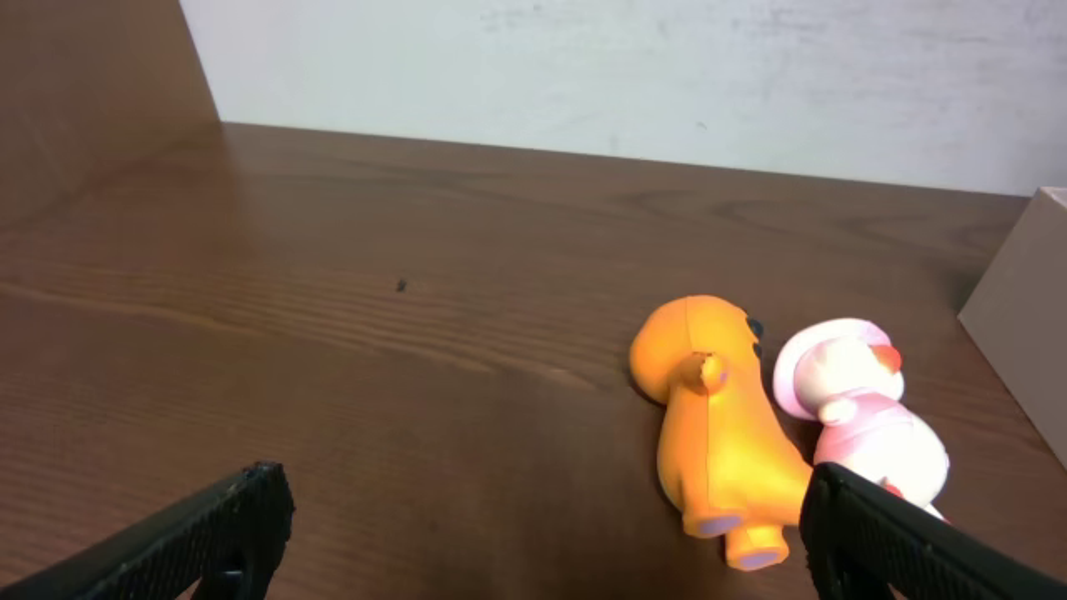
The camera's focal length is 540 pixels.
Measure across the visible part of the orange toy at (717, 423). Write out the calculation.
Actual size ~ 13.3 cm
Endpoints: (674, 300), (768, 566)
Apparent size = sqrt((768 - 674)**2 + (566 - 300)**2) = 282 px
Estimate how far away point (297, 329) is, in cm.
36.5
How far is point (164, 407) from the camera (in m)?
0.309
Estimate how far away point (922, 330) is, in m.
0.373
